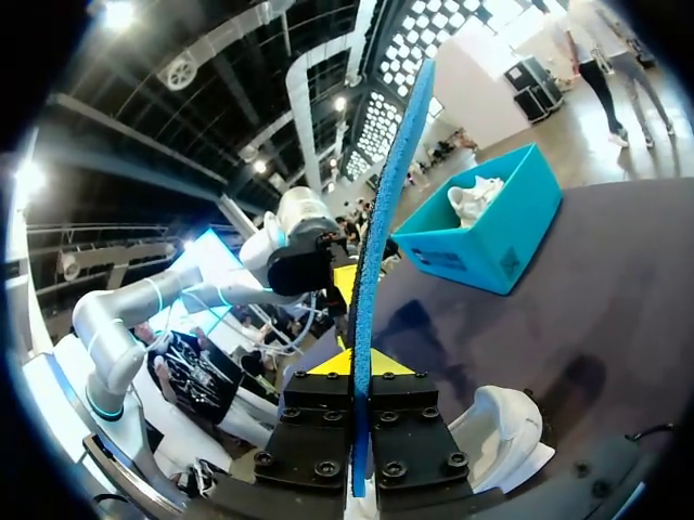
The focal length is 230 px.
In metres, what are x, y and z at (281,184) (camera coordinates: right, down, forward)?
(-2.848, -2.882, 7.331)

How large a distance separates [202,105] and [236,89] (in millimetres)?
871

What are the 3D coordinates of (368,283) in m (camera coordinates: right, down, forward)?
(0.002, 0.006, 0.081)

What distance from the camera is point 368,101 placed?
6300 mm

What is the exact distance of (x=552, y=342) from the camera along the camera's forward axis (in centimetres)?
20.0

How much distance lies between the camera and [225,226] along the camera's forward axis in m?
6.354

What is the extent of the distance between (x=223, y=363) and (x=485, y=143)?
708.0 cm

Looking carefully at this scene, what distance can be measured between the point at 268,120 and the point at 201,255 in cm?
551.4

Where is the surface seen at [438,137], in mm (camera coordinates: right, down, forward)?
(2251, -3825, 5700)

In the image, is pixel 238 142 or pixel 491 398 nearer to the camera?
pixel 491 398

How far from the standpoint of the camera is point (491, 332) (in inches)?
11.94

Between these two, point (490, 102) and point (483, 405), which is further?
point (490, 102)

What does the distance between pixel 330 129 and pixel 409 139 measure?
864.0 centimetres

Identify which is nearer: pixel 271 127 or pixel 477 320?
pixel 477 320

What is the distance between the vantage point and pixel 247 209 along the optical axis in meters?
6.952

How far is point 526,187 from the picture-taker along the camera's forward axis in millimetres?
317

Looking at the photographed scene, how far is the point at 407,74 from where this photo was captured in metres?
4.712

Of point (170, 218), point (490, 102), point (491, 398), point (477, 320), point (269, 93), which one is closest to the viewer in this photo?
point (491, 398)

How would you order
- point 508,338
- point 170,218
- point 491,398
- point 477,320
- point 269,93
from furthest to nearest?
1. point 170,218
2. point 269,93
3. point 477,320
4. point 508,338
5. point 491,398

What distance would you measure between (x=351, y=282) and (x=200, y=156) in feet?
21.386

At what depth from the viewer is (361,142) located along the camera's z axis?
7325 mm

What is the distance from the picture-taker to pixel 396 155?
0.071 meters

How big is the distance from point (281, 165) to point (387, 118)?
392.0 cm
